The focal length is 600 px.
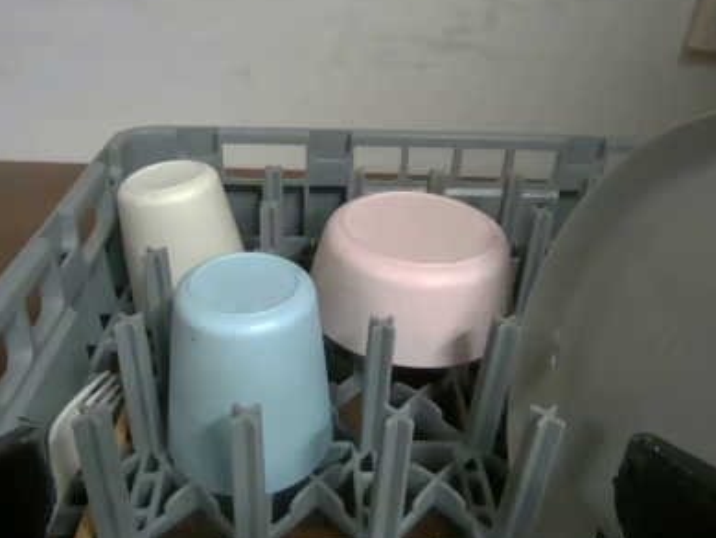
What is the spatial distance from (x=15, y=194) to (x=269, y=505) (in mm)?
434

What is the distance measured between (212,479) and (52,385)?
0.09 metres

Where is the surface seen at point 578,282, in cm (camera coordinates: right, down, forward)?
(9.9, 0.6, 27.3)

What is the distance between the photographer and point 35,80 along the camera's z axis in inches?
22.19

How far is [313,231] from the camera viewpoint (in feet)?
1.52

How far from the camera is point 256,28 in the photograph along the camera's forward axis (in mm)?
549

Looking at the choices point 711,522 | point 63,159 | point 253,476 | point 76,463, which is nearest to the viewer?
point 711,522

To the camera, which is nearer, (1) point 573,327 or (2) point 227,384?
(2) point 227,384

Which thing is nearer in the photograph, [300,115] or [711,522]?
[711,522]

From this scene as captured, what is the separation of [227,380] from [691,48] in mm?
572

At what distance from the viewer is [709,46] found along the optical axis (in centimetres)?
57.3

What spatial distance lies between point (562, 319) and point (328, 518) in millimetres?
137

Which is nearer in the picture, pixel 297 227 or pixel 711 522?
pixel 711 522

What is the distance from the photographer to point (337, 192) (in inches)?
17.74

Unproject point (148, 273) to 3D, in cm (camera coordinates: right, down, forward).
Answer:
(-10.9, 0.2, 30.5)

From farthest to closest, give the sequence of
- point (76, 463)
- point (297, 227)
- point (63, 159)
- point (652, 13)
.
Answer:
1. point (63, 159)
2. point (652, 13)
3. point (297, 227)
4. point (76, 463)

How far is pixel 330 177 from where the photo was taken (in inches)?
17.48

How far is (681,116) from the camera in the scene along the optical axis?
615 mm

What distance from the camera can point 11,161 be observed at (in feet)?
1.97

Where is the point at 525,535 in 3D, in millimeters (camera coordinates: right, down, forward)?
(66, 106, 245)

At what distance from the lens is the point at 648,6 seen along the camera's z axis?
0.56 m

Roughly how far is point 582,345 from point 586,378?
0.048ft

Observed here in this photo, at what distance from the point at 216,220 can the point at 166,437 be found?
4.70 inches
